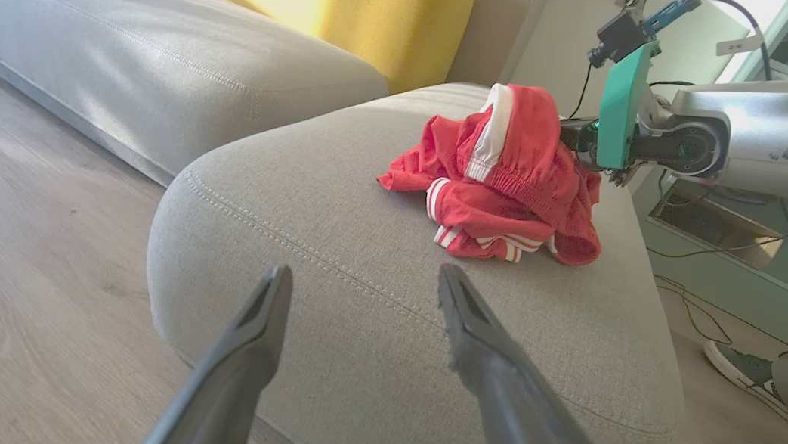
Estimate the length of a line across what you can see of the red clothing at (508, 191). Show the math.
True size ~ 13.6 cm
Edges: (434, 237), (572, 152)
Size in pixels = sqrt((572 - 434)**2 + (237 - 152)**2) = 162 px
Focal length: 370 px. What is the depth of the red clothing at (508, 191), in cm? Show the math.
Depth = focal length * true size / size in pixels = 370 * 13.6 / 162 = 31.1 cm
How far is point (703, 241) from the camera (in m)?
1.134
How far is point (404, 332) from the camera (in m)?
0.290
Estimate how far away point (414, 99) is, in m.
0.715
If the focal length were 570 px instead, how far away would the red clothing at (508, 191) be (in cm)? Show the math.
Depth = focal length * true size / size in pixels = 570 * 13.6 / 162 = 47.9 cm
